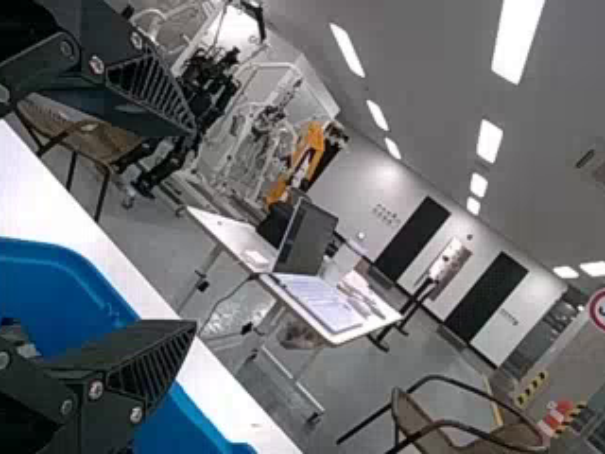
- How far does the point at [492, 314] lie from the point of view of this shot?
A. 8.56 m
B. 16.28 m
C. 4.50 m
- A. 8.56 m
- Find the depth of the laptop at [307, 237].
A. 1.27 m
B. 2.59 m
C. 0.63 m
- A. 1.27 m
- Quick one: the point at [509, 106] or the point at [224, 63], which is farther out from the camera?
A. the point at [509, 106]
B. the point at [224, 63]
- A. the point at [509, 106]
